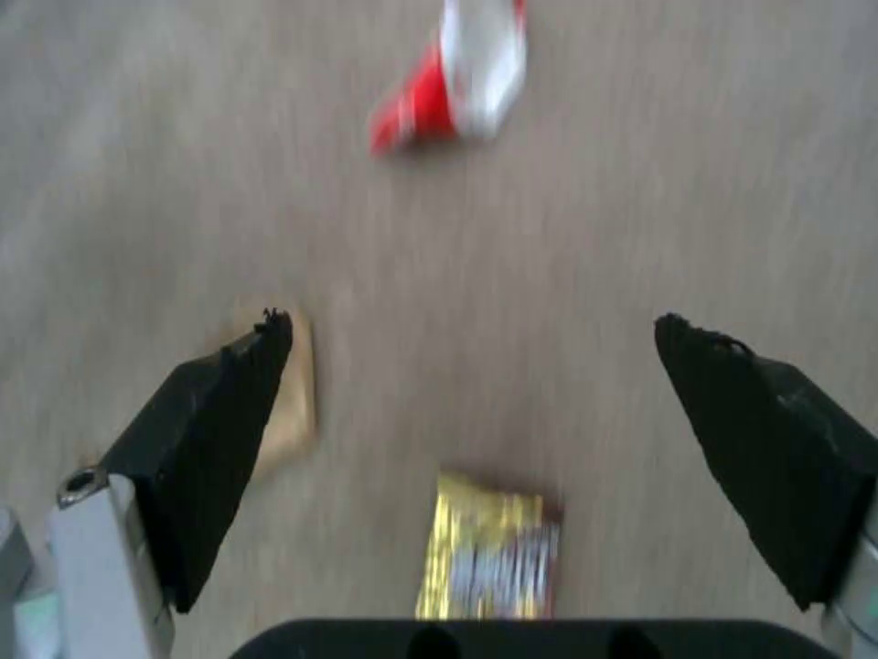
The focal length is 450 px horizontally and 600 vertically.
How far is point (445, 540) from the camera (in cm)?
25.7
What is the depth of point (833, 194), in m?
0.286
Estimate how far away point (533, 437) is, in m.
0.276
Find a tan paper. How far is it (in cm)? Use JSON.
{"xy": [288, 404], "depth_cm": 30.4}
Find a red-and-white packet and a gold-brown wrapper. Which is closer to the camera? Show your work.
Red-and-white packet: at (457, 77), depth ≈ 34.8 cm
Gold-brown wrapper: at (490, 549), depth ≈ 25.1 cm
Compare the depths: 25.1 < 34.8
Closer to the camera: gold-brown wrapper
